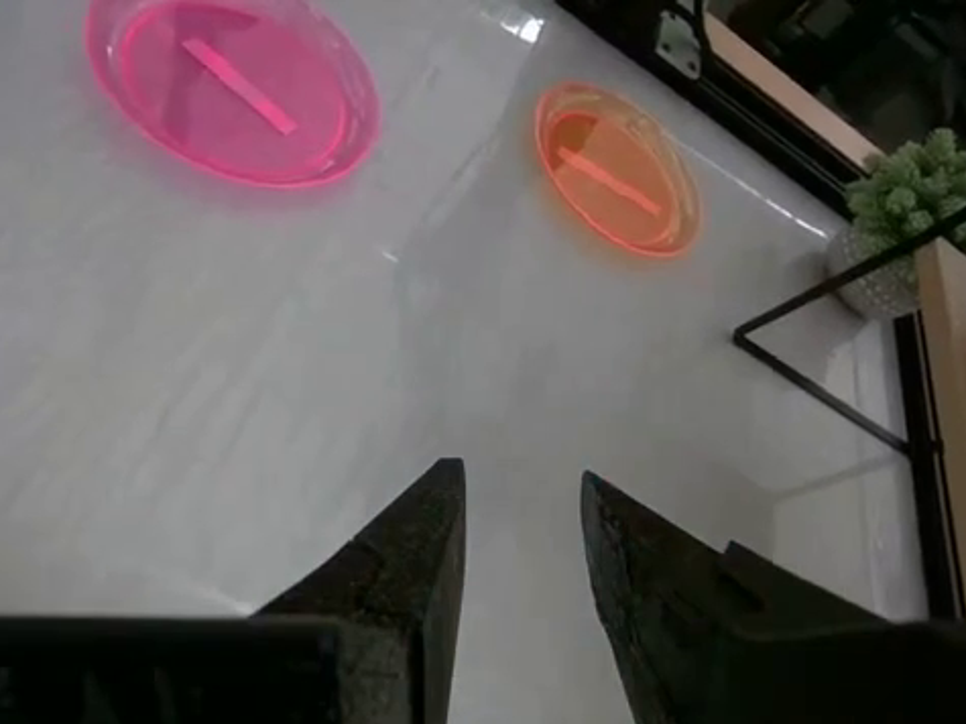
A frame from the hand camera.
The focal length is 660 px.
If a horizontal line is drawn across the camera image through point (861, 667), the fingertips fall above it.
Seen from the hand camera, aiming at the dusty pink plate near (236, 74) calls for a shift up.
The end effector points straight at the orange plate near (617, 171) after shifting 11 cm to the right and 2 cm up.
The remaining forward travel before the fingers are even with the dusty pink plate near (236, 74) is 30 cm.
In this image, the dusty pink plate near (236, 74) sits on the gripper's left.
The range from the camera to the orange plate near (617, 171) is 49 cm.
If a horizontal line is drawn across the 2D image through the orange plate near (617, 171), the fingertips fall below it.
